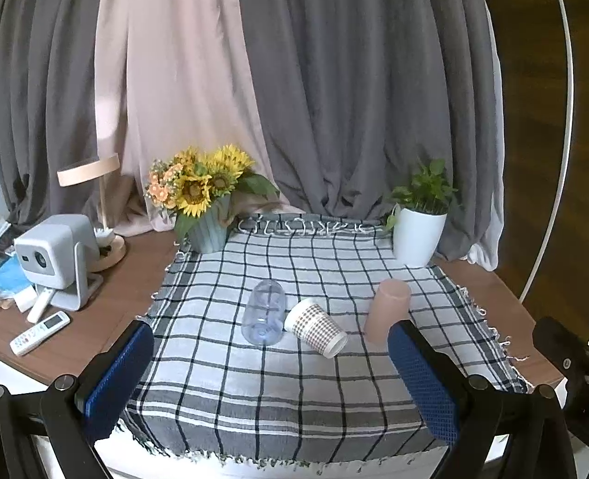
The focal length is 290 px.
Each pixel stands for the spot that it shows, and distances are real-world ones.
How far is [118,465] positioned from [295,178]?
88.0cm

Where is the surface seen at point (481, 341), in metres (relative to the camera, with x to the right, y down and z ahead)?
(0.381, 0.202, 0.458)

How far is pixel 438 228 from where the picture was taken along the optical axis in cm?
65.6

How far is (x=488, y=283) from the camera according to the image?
25.37 inches

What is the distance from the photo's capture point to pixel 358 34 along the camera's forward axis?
593mm

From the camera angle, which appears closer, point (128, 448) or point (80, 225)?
point (128, 448)

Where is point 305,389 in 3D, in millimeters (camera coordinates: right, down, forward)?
(20, 227, 391)

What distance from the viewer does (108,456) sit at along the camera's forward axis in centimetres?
35.3

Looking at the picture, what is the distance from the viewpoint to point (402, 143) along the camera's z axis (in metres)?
0.736

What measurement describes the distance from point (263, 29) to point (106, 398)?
81.5 cm

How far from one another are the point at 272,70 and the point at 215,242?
1.608 feet

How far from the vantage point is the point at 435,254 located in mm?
772

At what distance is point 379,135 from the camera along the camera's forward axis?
0.699 meters

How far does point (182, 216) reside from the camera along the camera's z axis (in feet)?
2.045

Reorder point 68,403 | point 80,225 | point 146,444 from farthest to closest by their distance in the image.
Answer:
point 80,225
point 146,444
point 68,403

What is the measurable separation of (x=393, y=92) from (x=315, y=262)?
524 mm

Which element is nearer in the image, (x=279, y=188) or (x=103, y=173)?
(x=103, y=173)

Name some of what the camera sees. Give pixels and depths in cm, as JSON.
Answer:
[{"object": "patterned paper cup", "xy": [316, 328], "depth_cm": 44.3}]
